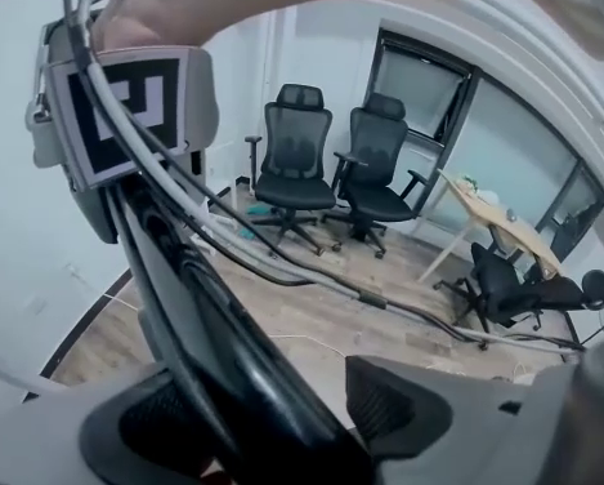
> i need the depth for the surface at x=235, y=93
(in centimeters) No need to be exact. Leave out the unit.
156
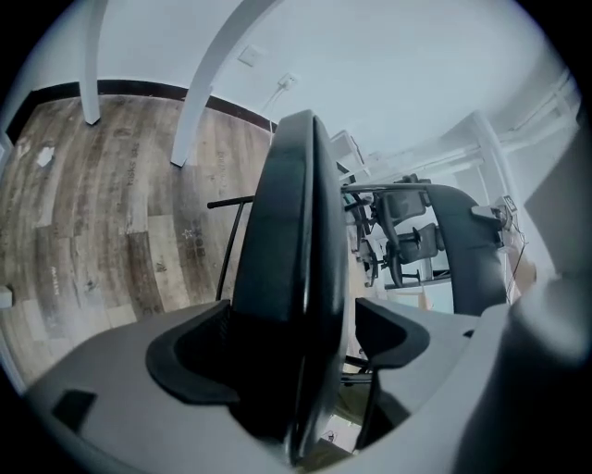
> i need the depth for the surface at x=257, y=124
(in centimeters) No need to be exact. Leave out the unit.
81
